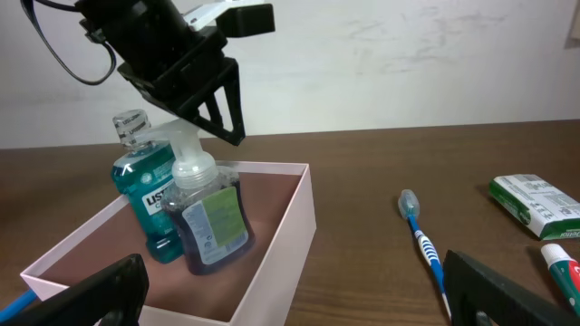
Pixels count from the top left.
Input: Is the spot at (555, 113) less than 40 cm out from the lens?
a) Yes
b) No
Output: b)
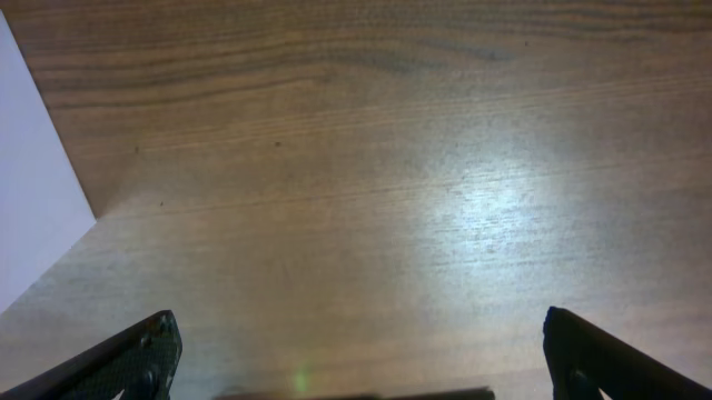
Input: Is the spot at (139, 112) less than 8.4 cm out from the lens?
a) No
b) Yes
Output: a)
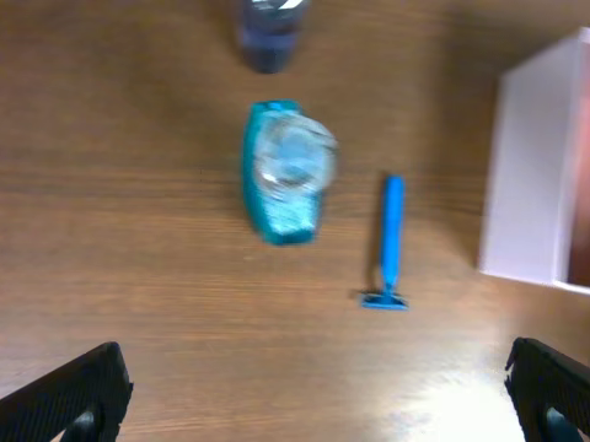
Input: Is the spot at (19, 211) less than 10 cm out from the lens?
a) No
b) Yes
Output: a)
